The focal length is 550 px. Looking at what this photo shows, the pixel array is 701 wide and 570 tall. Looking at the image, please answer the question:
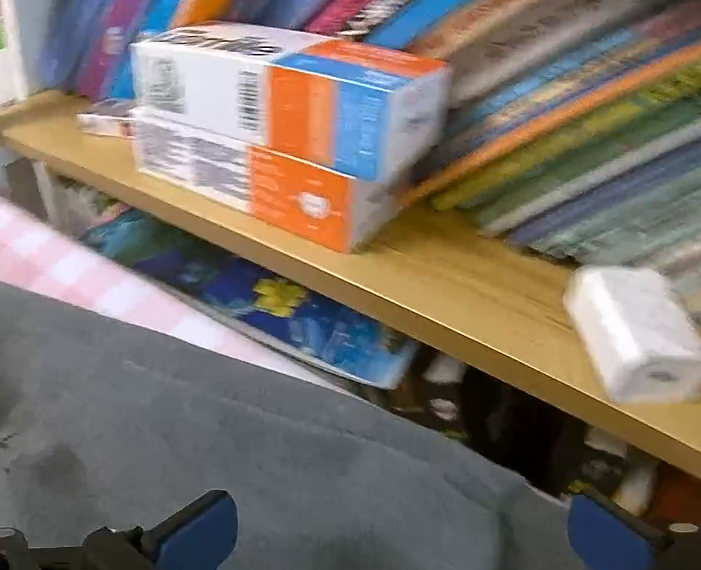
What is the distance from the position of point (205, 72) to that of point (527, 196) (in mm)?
152

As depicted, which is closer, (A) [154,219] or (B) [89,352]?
(B) [89,352]

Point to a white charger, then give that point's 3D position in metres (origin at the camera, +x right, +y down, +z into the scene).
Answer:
(640, 332), at (0.102, 0.014, 0.177)

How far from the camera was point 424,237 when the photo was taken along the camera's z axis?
25.6cm

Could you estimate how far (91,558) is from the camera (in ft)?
0.24

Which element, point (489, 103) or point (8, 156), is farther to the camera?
point (8, 156)

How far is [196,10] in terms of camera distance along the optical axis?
0.26 m

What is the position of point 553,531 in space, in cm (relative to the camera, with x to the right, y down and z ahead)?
(6.9, 8.3, 16.7)

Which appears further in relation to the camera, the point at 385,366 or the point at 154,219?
the point at 154,219

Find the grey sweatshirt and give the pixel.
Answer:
(122, 406)

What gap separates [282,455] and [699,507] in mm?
258

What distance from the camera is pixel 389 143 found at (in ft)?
0.68

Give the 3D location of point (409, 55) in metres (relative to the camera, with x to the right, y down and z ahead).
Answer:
(0.023, -0.099, 0.224)

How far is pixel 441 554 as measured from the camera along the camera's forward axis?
15.6 centimetres

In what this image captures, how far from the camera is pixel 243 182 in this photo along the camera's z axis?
0.830 feet

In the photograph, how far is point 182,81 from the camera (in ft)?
0.79

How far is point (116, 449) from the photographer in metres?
0.19

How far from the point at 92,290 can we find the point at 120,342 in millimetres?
66

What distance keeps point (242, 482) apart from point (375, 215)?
12.7 cm
